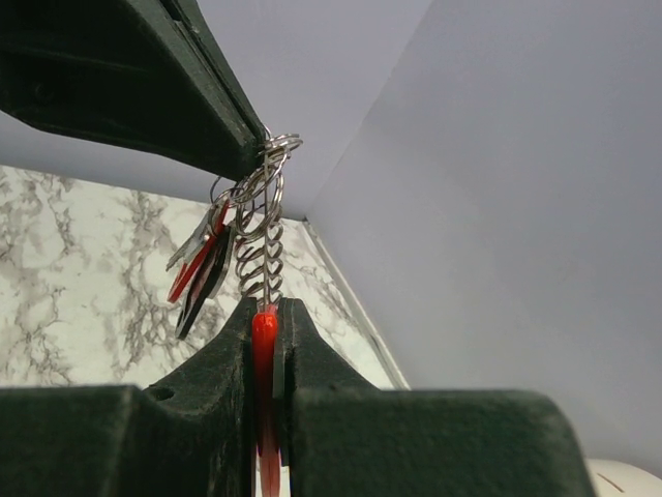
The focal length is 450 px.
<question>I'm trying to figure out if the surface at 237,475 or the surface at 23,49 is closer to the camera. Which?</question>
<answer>The surface at 237,475</answer>
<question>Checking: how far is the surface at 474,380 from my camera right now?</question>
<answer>About 666 mm</answer>
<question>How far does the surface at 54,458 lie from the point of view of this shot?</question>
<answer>About 30 mm</answer>
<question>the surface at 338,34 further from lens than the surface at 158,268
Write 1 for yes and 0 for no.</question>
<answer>1</answer>
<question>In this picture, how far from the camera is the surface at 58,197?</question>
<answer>About 647 mm</answer>
